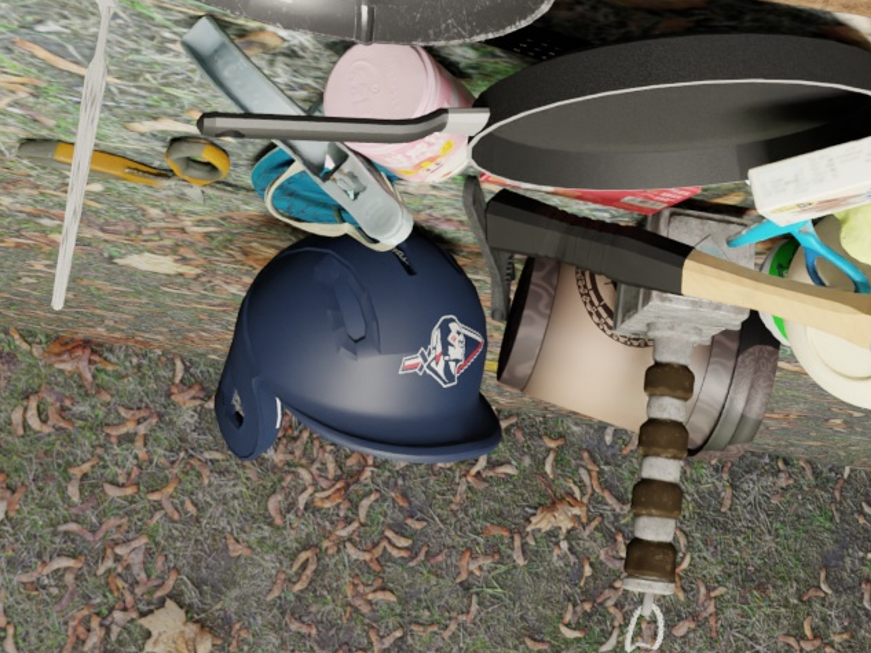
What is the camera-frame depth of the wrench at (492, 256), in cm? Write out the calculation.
Edges: (468, 174), (505, 319)
Actual size parallel to the image plane ≈ 12.7 cm
Apparent size = sqrt((505 - 468)^2 + (319 - 174)^2) = 150 px
Focal length ≈ 1260 px
Distance from the camera = focal length * actual size / apparent size = 1260 * 12.7 / 150 = 106.7 cm
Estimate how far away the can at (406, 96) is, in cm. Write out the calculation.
Edges: (322, 102), (473, 102)
Actual size parallel to the image plane ≈ 8.5 cm
Apparent size = 473 - 322 = 151 px
Distance from the camera = focal length * actual size / apparent size = 1260 * 8.5 / 151 = 70.9 cm
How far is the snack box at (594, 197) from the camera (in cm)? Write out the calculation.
Edges: (481, 179), (698, 194)
Actual size parallel to the image plane ≈ 15.0 cm
Apparent size = sqrt((698 - 481)^2 + (194 - 179)^2) = 218 px
Distance from the camera = focal length * actual size / apparent size = 1260 * 15.0 / 218 = 86.7 cm
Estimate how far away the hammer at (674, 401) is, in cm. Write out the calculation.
Edges: (657, 214), (657, 648)
Actual size parallel to the image plane ≈ 33.2 cm
Apparent size = 648 - 214 = 434 px
Distance from the camera = focal length * actual size / apparent size = 1260 * 33.2 / 434 = 96.4 cm
